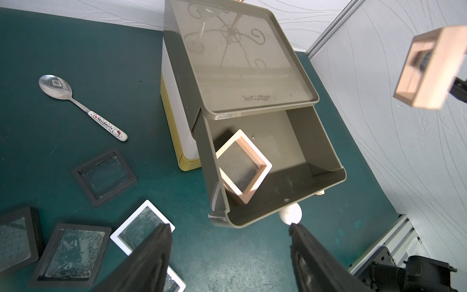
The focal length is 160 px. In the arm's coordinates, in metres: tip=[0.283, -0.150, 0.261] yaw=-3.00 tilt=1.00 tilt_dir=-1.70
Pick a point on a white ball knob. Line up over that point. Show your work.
White ball knob: at (291, 217)
Where the gripper would land: (178, 232)
Gap right in the image: about 0.112 m
Gap up in the image: about 0.016 m
Image right, in the arm's axes = (cos(yaw), sin(yaw)) = (cos(-3.00), sin(-3.00)) = (-0.990, -0.141)
Image up, in the arm's axes = (-sin(yaw), cos(yaw)) = (0.141, -0.990)
Move = gap right * image right + gap up * image up = 0.112 * (-0.990, -0.141) + 0.016 * (0.141, -0.990) = (-0.109, -0.032) m
New position = tip + move = (0.283, -0.150) + (-0.109, -0.032) = (0.174, -0.182) m
Distance to move = sqrt((-0.109)^2 + (-0.032)^2) = 0.114 m
Lined up before moving (within 0.02 m)? 0.114 >= 0.02, so no
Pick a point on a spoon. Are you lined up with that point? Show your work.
Spoon: at (52, 84)
Where the gripper would land: (178, 232)
Gap right in the image: about -0.254 m
Gap up in the image: about 0.221 m
Image right, in the arm's axes = (cos(yaw), sin(yaw)) = (cos(-3.00), sin(-3.00)) = (-0.990, -0.141)
Image up, in the arm's axes = (-sin(yaw), cos(yaw)) = (0.141, -0.990)
Move = gap right * image right + gap up * image up = -0.254 * (-0.990, -0.141) + 0.221 * (0.141, -0.990) = (0.283, -0.183) m
New position = tip + move = (0.283, -0.150) + (0.283, -0.183) = (0.566, -0.333) m
Distance to move = sqrt(0.283^2 + (-0.183)^2) = 0.337 m
Lined up (within 0.02 m)? 0.337 >= 0.02, so no
